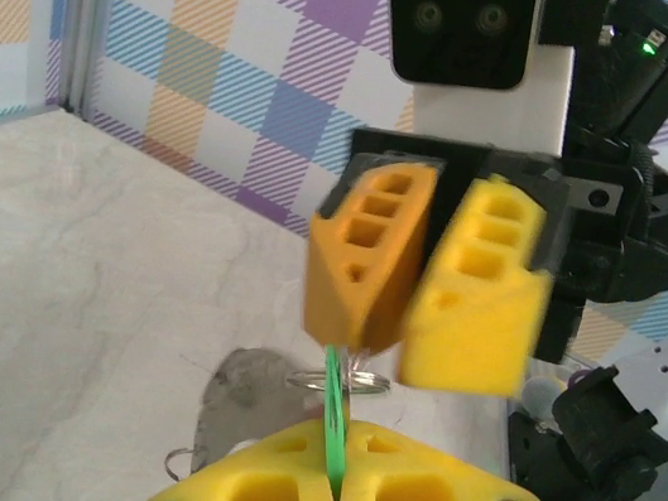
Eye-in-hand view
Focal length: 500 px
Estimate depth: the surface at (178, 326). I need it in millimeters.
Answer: Maybe 474 mm.
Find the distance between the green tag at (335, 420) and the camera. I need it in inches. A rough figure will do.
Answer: Roughly 3 in from the viewpoint.
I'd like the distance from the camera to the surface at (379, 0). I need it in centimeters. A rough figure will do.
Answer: It's 63 cm away.
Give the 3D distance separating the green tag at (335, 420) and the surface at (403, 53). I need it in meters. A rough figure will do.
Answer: About 0.12 m.
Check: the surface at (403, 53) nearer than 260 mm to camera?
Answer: Yes
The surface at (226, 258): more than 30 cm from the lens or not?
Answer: Yes
